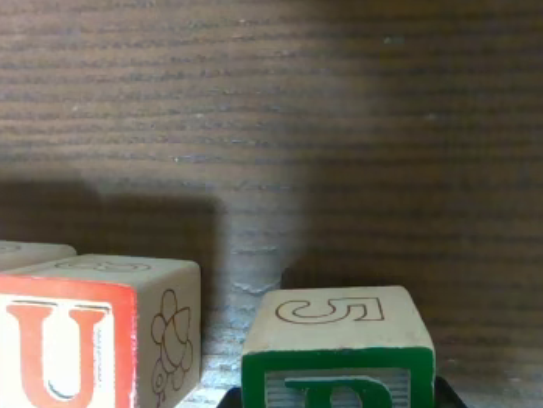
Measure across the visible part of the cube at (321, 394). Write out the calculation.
True span ≈ 2.9 cm
Edges: (243, 398), (431, 390)
Apparent span = sqrt((431 - 243)^2 + (398 - 390)^2) = 188 px
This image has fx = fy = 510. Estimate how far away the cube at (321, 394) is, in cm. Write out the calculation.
Depth = focal length * true span / apparent span = 510 * 2.9 / 188 = 7.9 cm
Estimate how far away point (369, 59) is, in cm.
10.5
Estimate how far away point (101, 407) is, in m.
0.088
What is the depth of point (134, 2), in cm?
11.0
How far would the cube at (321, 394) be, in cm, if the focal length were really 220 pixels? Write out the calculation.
Depth = focal length * true span / apparent span = 220 * 2.9 / 188 = 3.4 cm
